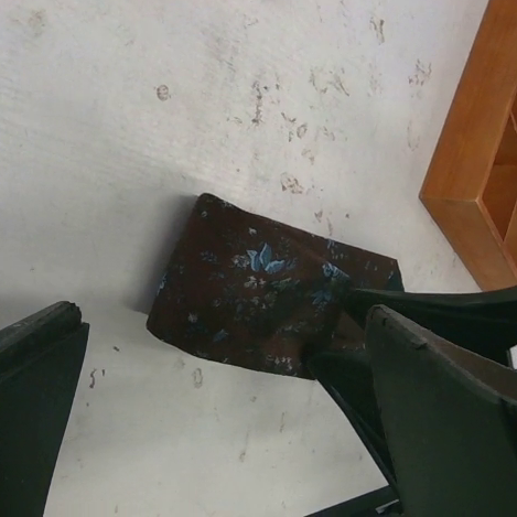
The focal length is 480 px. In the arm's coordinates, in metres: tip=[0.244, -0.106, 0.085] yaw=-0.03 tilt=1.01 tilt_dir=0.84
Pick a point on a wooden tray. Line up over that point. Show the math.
Wooden tray: pixel (512, 139)
Spot straight below the gripper: (96, 273)
Gap right in the picture ≈ 0.377 m
Gap up in the picture ≈ 0.071 m
Picture right, in the arm's axes = (cos(yaw), sin(yaw)) = (cos(-0.03), sin(-0.03)) = (1.000, -0.030)
Picture up, in the arm's axes = (-sin(yaw), cos(yaw)) = (0.030, 1.000)
Move = gap right × picture right + gap up × picture up = 0.377 × (1.000, -0.030) + 0.071 × (0.030, 1.000) = (0.379, 0.060) m
Target = tip + move = (0.244, -0.106) + (0.379, 0.060) = (0.623, -0.046) m
Distance to move = √(0.379² + 0.060²) = 0.384 m
Lined up before the move (within 0.02 m)? 0.384 ≥ 0.02, so no
